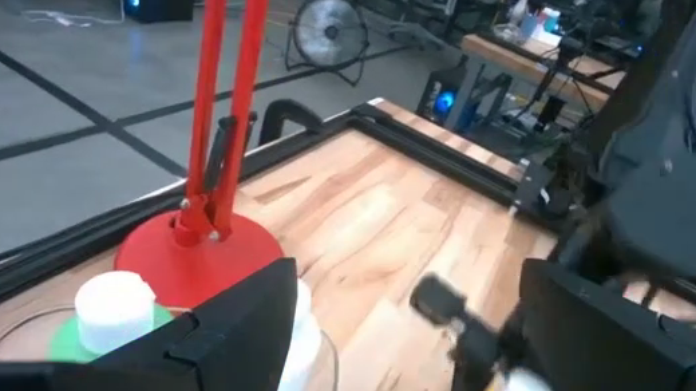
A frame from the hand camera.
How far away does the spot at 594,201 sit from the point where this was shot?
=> The spot at 594,201 sits about 0.27 meters away.
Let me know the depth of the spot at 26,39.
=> About 2.61 meters.
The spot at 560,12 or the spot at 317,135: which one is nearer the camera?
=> That would be the spot at 317,135.
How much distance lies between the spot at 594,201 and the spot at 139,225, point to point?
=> Around 0.40 meters.
